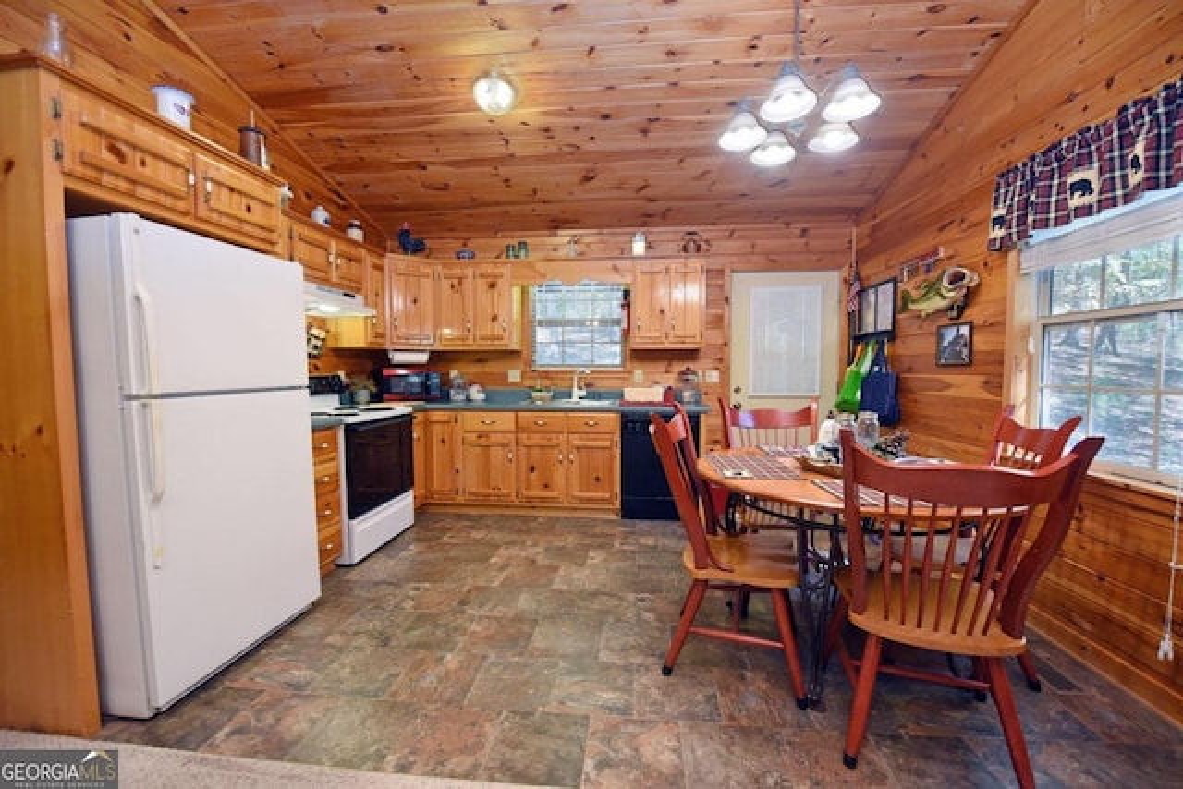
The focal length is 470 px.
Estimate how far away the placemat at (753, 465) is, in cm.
198.0
